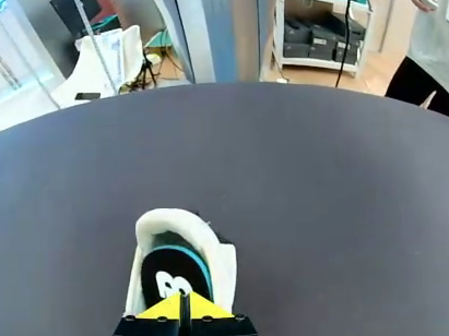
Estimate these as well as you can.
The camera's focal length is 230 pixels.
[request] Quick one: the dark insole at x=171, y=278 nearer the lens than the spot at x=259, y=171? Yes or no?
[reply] yes
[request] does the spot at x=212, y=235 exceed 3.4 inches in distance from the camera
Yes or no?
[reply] yes
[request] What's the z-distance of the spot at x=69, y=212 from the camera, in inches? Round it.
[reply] 11 inches
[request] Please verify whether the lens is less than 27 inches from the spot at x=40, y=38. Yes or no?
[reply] no
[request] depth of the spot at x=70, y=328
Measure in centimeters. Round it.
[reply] 19 centimeters
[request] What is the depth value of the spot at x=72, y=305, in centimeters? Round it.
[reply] 21 centimeters
